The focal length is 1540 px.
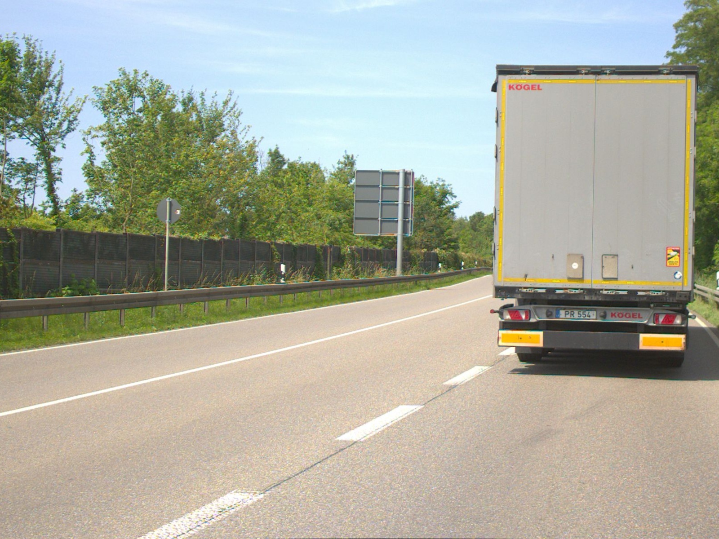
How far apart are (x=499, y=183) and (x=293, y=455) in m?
8.31

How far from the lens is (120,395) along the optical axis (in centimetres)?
1702

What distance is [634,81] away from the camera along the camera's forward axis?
19061mm

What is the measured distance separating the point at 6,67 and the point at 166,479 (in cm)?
3777

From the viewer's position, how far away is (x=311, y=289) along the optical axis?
47.0m

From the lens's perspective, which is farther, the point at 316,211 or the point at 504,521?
the point at 316,211

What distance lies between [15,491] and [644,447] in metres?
5.47

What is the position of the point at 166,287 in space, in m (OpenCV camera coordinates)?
(-4.65, 0.42, 37.22)

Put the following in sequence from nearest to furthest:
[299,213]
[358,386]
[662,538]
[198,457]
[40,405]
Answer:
[662,538] < [198,457] < [40,405] < [358,386] < [299,213]

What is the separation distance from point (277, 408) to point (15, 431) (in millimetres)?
3105

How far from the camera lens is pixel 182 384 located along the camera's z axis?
60.7 ft

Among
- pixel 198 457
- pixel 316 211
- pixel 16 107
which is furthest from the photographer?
pixel 316 211

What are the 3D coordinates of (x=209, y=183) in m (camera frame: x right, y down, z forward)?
(-4.38, -2.49, 44.91)

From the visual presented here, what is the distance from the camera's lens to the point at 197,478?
1059cm

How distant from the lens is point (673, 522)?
915 centimetres

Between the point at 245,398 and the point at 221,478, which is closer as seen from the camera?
the point at 221,478

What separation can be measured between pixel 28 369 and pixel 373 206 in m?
57.2

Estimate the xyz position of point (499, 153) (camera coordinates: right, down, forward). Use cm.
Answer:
(176, -146, 1940)

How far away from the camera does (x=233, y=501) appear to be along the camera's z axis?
955cm

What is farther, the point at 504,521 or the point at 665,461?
the point at 665,461

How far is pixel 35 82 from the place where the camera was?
45.9 metres

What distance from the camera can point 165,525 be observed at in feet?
28.3

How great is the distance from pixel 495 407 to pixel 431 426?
2143 mm
